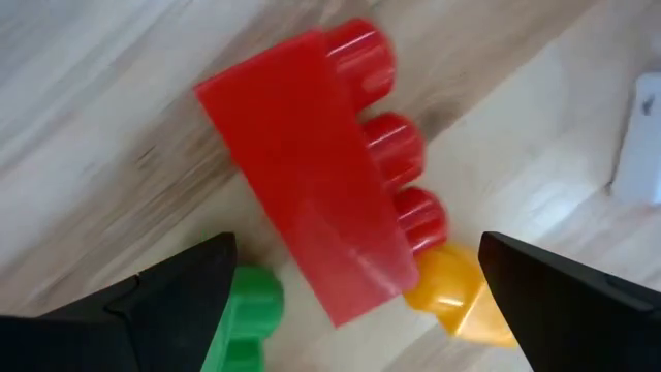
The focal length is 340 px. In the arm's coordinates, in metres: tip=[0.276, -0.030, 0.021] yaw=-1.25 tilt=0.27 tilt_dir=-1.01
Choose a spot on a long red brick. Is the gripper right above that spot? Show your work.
Long red brick: at (331, 196)
Going straight down, the gripper lands at: (360, 244)
Error right in the image ≈ -0.010 m
Error up in the image ≈ 0.017 m
Image right, in the arm's axes = (cos(yaw), sin(yaw)) = (cos(-1.25), sin(-1.25)) = (0.315, -0.949)
Image up, in the arm's axes = (-sin(yaw), cos(yaw)) = (0.949, 0.315)
Move = error right * image right + error up * image up = -0.010 * (0.315, -0.949) + 0.017 * (0.949, 0.315) = (0.013, 0.015) m
Target = tip + move = (0.276, -0.030) + (0.013, 0.015) = (0.289, -0.015) m
Length of the move = sqrt(0.013^2 + 0.015^2) = 0.01985 m
Lined up (within 0.02 m)? 0.01985 < 0.02, so yes
